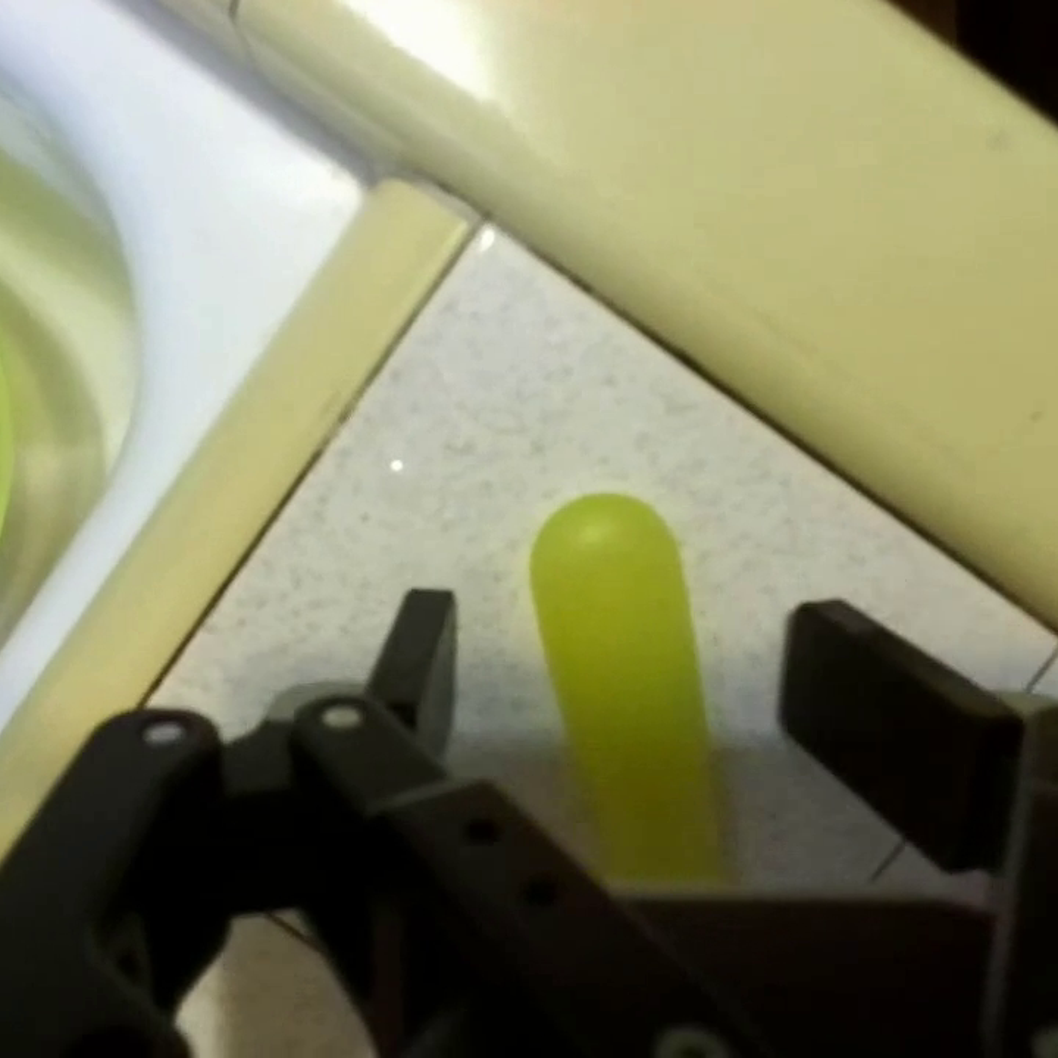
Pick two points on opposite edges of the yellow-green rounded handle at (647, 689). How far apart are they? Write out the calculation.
Actual span ≈ 2.1 cm
Edge pixels: (560, 706), (699, 680)
Span in pixels = √((699 − 560)² + (706 − 680)²) = 141 px
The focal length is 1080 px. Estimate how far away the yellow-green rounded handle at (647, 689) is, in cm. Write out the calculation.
Distance = focal length × actual span / span in pixels = 1080 × 2.1 / 141 = 16.1 cm
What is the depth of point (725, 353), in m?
0.154
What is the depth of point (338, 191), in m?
0.174
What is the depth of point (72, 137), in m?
0.189
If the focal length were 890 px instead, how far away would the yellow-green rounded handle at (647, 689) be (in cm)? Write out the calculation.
Distance = focal length × actual span / span in pixels = 890 × 2.1 / 141 = 13.3 cm
